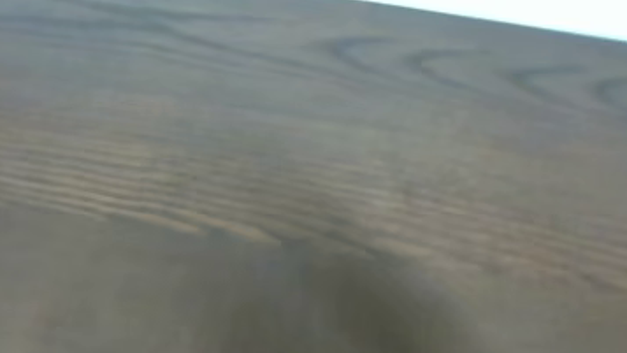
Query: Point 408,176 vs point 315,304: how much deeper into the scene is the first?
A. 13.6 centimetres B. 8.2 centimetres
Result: B
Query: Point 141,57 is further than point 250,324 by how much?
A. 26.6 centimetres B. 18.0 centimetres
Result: B
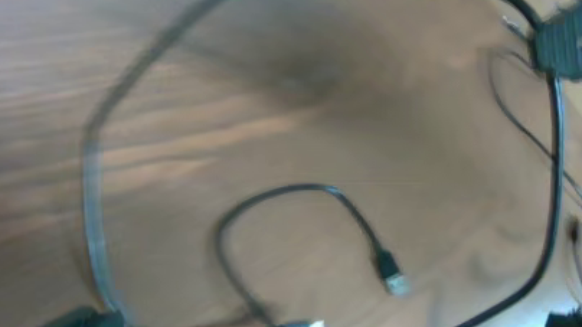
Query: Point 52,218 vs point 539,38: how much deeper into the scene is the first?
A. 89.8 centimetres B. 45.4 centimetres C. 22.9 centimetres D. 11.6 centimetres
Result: D
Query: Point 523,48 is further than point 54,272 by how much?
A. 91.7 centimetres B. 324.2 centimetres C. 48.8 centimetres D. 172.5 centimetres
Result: C
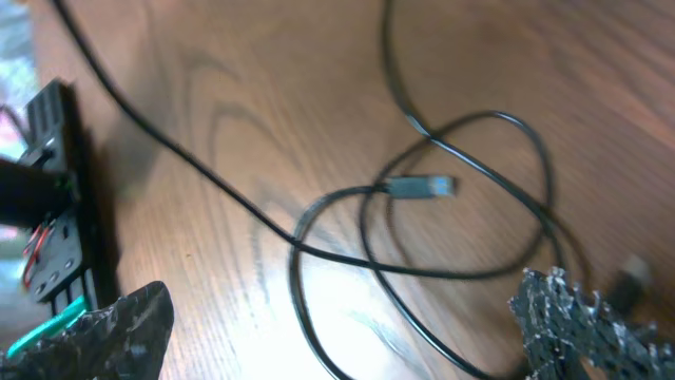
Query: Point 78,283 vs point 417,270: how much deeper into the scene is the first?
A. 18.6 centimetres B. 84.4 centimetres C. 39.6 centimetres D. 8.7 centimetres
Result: D
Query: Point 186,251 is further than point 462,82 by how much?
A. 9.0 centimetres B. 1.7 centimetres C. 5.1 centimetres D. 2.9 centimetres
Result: C
